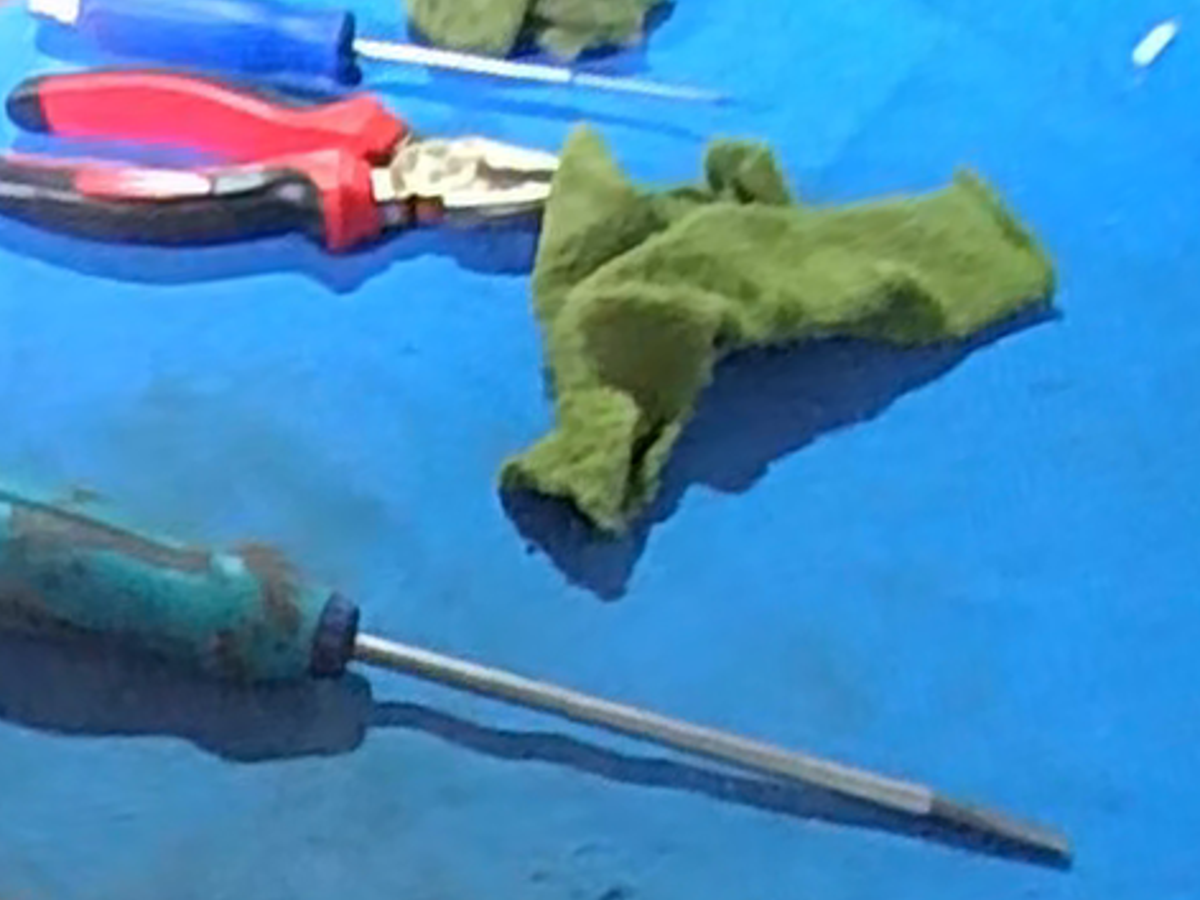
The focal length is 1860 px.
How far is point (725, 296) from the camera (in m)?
0.43
